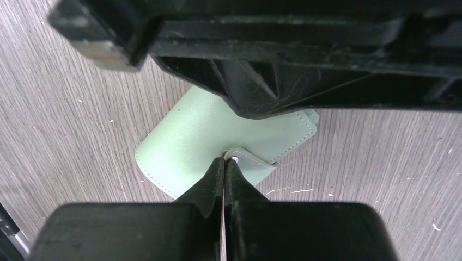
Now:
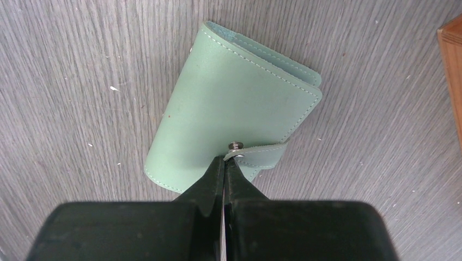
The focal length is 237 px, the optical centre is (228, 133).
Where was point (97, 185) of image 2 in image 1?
[95, 150]
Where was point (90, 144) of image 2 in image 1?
[80, 100]
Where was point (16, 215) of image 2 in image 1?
[29, 192]
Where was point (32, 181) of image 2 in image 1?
[36, 151]
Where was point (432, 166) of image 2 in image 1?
out of view
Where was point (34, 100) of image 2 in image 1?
[19, 54]
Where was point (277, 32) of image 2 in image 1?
out of view
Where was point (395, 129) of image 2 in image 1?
hidden
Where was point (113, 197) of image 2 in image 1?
[113, 164]
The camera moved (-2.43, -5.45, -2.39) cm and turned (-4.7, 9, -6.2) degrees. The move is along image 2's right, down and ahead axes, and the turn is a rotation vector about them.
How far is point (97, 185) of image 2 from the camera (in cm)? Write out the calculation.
In image 1: (95, 150)
Lens distortion: small
Corrected for the turn = (95, 150) rotated by (4.7, -9, 6.2) degrees = (41, 113)
Shift in y = 113 - 185 = -72 px
Pixels from centre = 113 - 133 = -20 px
Depth = (focal length · move down - pixels from centre · move ahead) / shift = (237 · (-5.45) - (-20) · (-2.39)) / (-72) = (-1291.65 - 47.8) / (-72) = -1339.45 / (-72) = 18.6 cm
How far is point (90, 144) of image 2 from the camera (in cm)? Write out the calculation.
In image 1: (80, 100)
Lens distortion: small
Corrected for the turn = (80, 100) rotated by (4.7, -9, 6.2) degrees = (25, 54)
Shift in y = 54 - 144 = -90 px
Pixels from centre = 54 - 133 = -79 px
Depth = (focal length · move down - pixels from centre · move ahead) / shift = (237 · (-5.45) - (-79) · (-2.39)) / (-90) = (-1291.65 - 188.81) / (-90) = -1480.46 / (-90) = 16.4 cm
